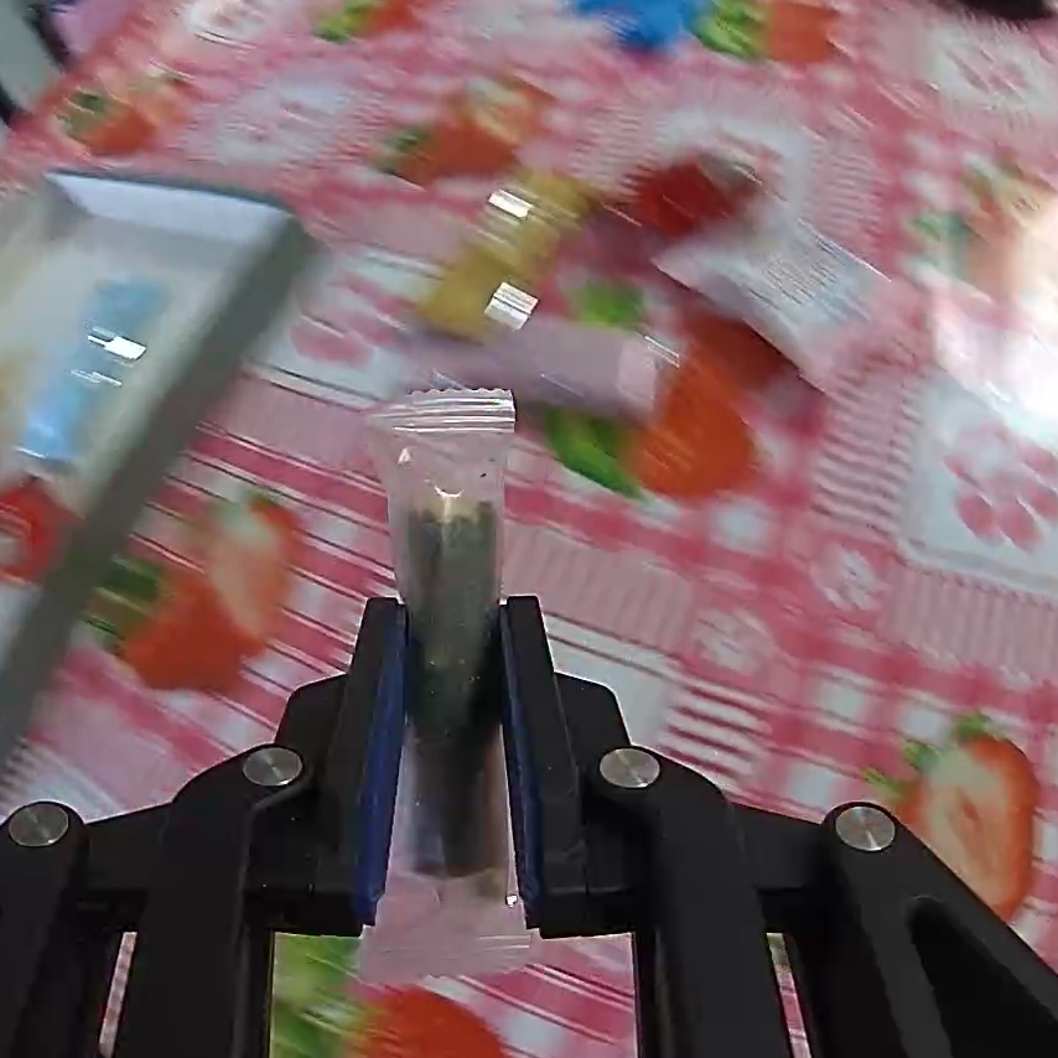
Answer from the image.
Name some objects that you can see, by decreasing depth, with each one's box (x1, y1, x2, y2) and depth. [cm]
- blue packet: [17, 279, 166, 470]; 34.4 cm
- yellow packet: [416, 171, 593, 341]; 27.9 cm
- pink packet: [406, 316, 671, 420]; 25.5 cm
- pink packet: [655, 223, 918, 391]; 23.1 cm

